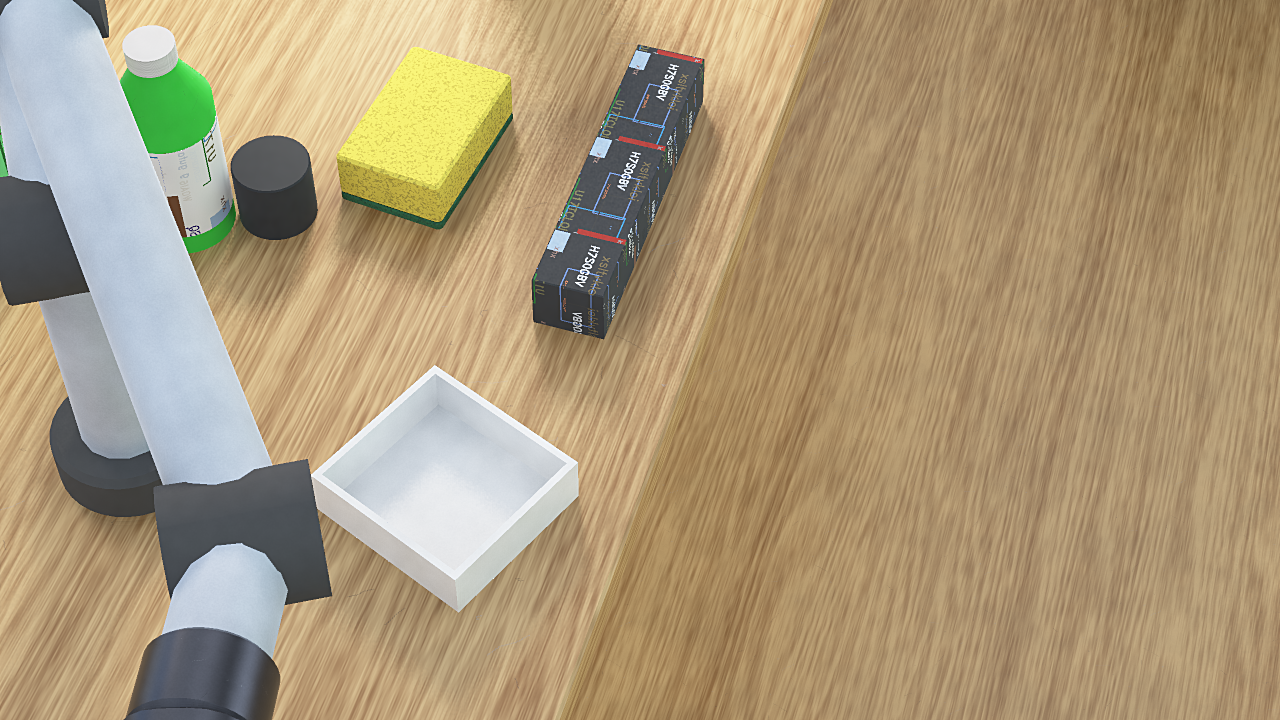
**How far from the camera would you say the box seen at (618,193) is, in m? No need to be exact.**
1.4 meters.

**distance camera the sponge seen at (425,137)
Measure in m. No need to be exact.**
1.4 meters.

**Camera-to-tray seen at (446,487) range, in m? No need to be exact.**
1.3 meters.

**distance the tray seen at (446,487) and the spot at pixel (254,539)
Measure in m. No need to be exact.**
0.3 meters.

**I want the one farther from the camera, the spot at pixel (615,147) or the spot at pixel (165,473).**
The spot at pixel (615,147).

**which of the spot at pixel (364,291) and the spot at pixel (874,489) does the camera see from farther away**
The spot at pixel (874,489).

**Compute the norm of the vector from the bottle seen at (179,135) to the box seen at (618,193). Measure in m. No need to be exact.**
0.3 meters.

